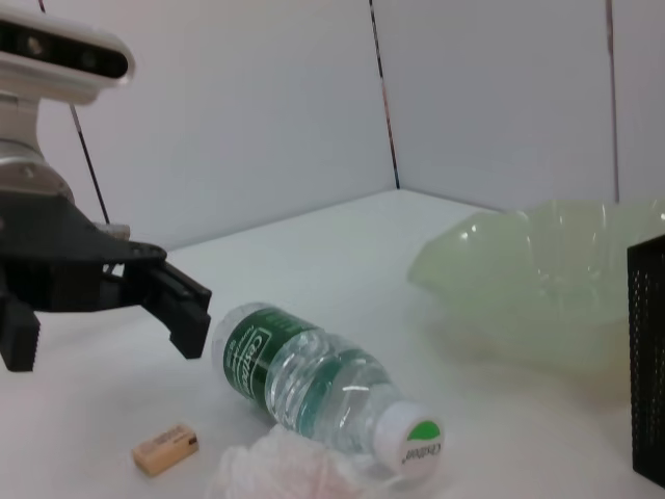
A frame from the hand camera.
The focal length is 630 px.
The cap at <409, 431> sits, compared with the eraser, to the right in the photo.
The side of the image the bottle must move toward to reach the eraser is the left.
